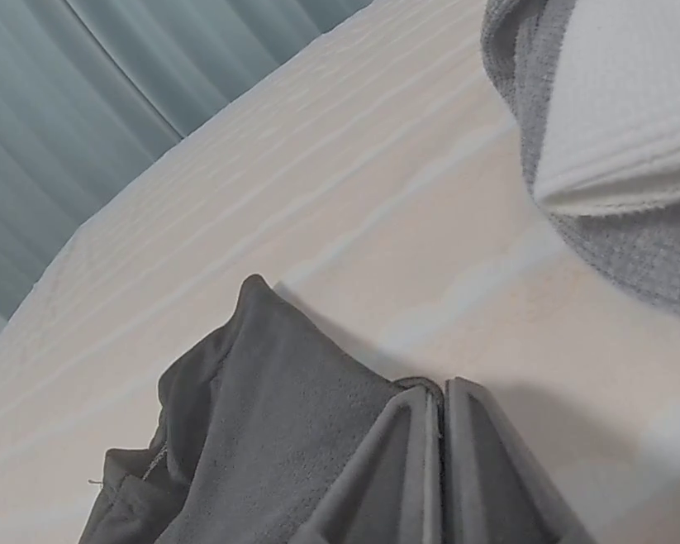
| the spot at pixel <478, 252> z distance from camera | 15.1 centimeters. |
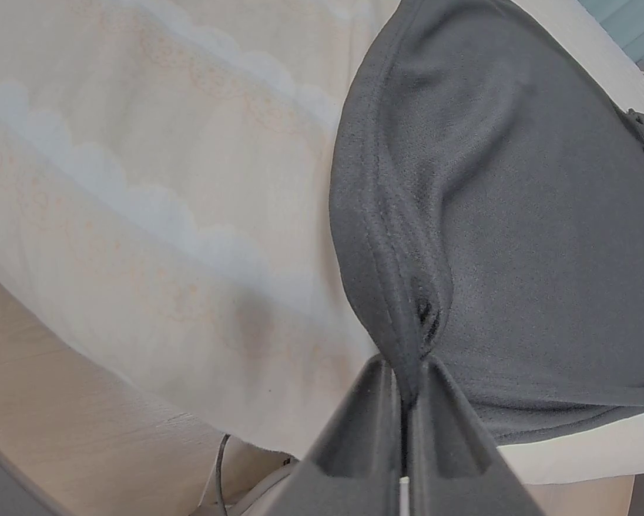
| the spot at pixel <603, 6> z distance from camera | 71.7 centimeters. |
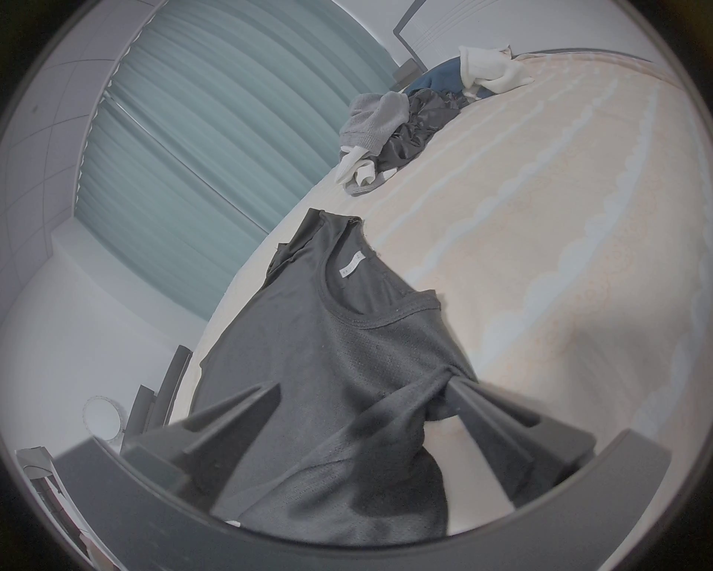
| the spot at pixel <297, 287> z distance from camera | 26.9 centimeters. |
